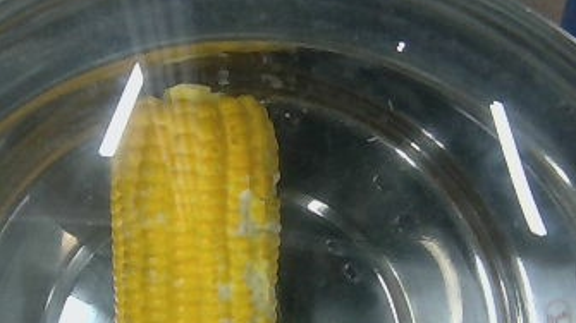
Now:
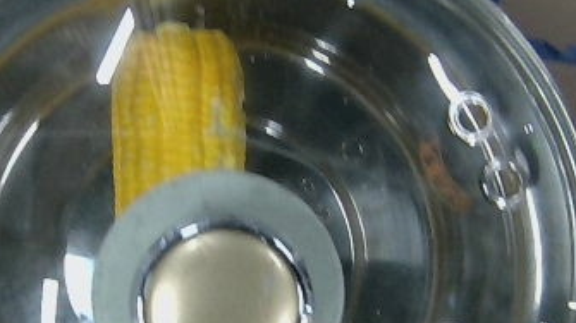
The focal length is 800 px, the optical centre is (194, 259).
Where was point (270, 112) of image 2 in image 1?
[309, 185]
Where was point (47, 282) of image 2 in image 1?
out of view
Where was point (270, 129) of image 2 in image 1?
[307, 202]
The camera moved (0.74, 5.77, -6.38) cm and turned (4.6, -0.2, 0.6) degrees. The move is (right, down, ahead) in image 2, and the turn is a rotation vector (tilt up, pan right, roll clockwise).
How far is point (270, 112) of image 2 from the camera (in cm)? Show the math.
Match in image 1: (309, 185)
Lens distortion: small
Corrected for the turn = (309, 185) rotated by (-4.6, 0.2, -0.6) degrees = (311, 248)
Shift in y = 248 − 112 = 136 px
Pixels from centre = 248 − 259 = -11 px
Depth = (focal length × move down − pixels from centre × move ahead) / shift = (800 × 5.77 − (-11) × (-6.38)) / 136 = (4616 − 70.18) / 136 = 4545.82 / 136 = 33.4 cm
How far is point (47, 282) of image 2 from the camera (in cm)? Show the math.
Match in image 1: out of view, so can't triangulate
Estimated depth ≈ 33.2 cm
